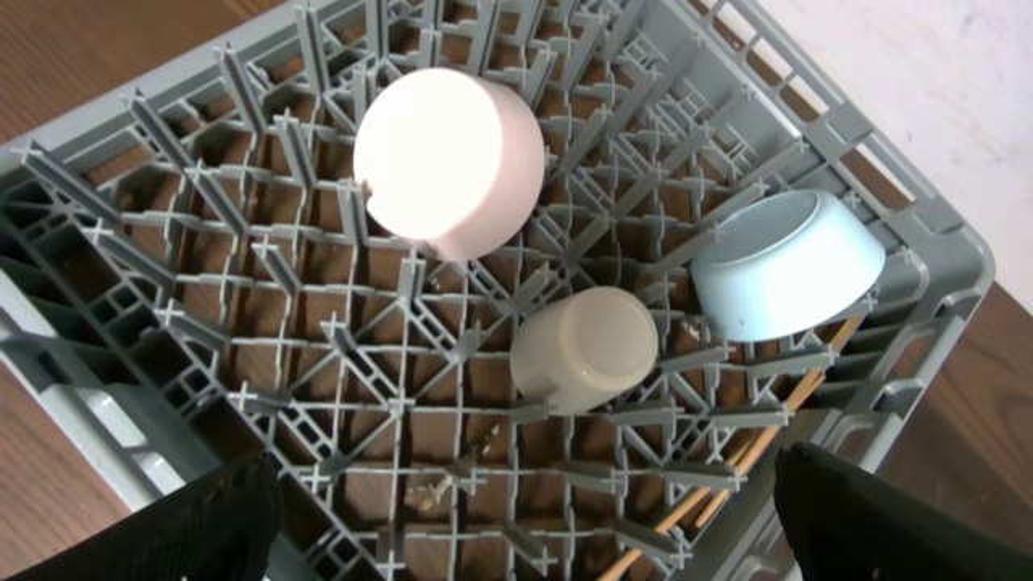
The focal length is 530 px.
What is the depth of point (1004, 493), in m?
0.439
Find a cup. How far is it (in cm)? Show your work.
Position in the image: (449, 146)
Edges: (357, 134), (538, 194)
Size in the image = sqrt((538 - 357)^2 + (194 - 134)^2) = 191 px
Actual size: about 11.1 cm
Depth = focal length * actual size / size in the image = 530 * 11.1 / 191 = 30.8 cm
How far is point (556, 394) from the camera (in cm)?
30.4
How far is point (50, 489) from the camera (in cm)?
29.5
